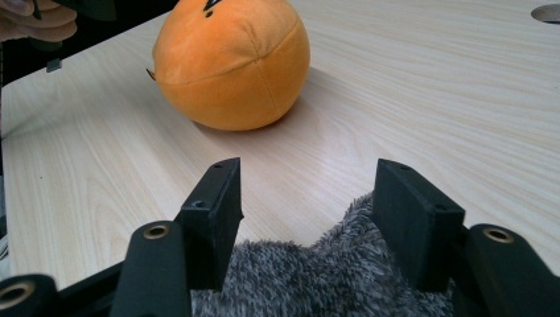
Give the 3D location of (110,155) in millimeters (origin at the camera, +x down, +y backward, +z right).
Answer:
(-3, -274, -162)

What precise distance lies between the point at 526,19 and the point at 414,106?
0.183 meters

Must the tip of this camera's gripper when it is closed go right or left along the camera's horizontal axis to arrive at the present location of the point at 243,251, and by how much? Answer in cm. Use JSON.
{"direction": "left", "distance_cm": 2.6}

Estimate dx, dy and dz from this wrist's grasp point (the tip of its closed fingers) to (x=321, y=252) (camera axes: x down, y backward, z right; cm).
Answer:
(4.0, -3.0, 1.2)

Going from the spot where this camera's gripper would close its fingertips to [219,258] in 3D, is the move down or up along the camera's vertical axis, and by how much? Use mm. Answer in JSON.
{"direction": "down", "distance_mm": 20}

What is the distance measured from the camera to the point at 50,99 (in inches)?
15.19

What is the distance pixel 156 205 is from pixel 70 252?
0.065m

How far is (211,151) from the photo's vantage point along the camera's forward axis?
248 mm

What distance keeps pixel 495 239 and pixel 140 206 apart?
0.221 metres

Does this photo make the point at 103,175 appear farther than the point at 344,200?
Yes

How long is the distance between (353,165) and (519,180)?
99 mm

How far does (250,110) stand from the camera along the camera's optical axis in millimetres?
215

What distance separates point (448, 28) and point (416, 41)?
4.2cm

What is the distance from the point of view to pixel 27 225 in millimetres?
230

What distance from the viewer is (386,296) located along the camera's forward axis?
0.366ft

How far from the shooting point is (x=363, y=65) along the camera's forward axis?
0.961 feet

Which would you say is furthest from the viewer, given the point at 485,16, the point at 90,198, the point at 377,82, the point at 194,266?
the point at 485,16

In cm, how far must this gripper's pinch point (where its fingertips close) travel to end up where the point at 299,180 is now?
9.6

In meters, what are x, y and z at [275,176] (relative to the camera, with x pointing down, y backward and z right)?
(0.013, -0.215, -0.003)

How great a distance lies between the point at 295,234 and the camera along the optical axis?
178 millimetres

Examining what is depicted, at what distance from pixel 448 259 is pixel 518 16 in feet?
1.163

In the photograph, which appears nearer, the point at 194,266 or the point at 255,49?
the point at 194,266

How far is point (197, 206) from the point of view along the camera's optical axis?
7.2 centimetres

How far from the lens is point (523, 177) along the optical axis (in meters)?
0.174

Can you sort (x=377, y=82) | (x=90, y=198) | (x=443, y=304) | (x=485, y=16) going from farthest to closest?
(x=485, y=16)
(x=377, y=82)
(x=90, y=198)
(x=443, y=304)

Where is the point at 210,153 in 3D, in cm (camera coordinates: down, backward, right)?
(-0.4, -24.6, -5.9)
